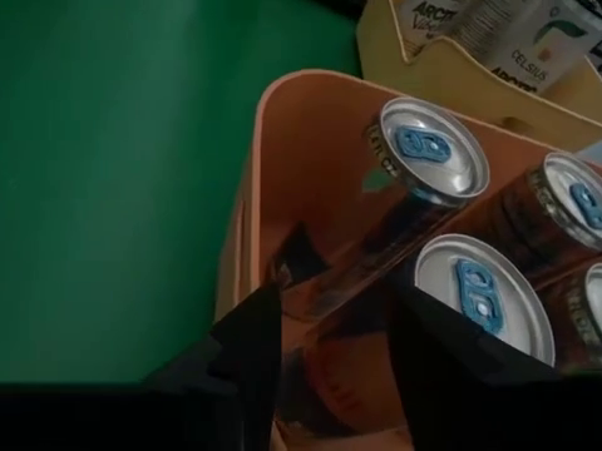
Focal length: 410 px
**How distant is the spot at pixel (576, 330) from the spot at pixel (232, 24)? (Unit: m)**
approx 0.383 metres

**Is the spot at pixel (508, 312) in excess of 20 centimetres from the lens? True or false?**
False.

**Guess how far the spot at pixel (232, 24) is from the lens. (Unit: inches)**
15.6 inches.

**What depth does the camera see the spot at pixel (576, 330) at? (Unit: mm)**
Somewhere near 137 millimetres.

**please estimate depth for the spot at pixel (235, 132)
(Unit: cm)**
The camera is 31.6 centimetres from the spot at pixel (235, 132).

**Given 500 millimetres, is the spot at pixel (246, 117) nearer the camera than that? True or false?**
True.

